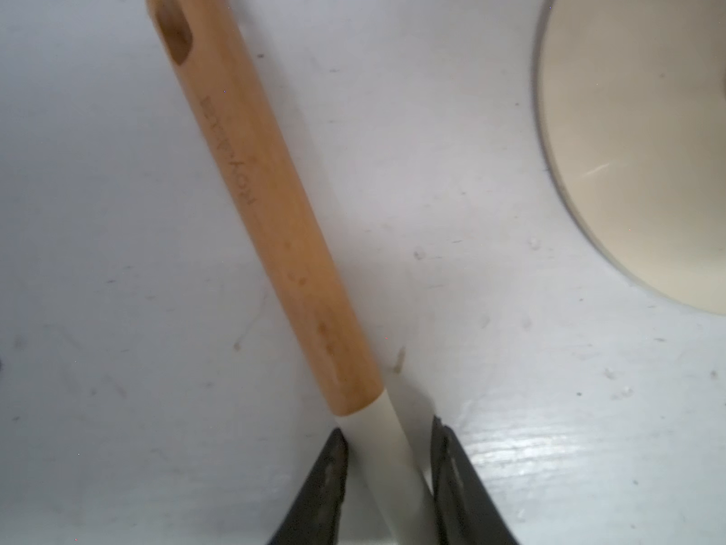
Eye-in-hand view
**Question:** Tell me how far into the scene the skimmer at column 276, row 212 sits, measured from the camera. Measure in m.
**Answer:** Looks like 0.082 m.

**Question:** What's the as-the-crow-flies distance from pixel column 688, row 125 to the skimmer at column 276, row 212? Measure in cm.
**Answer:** Estimated: 12.8 cm.

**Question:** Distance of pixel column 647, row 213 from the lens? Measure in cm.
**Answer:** 8.8 cm.

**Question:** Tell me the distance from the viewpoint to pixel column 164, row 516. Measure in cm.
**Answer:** Estimated at 10.1 cm.

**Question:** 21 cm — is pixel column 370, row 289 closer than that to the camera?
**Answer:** Yes.

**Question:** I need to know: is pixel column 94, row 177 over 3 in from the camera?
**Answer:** Yes.

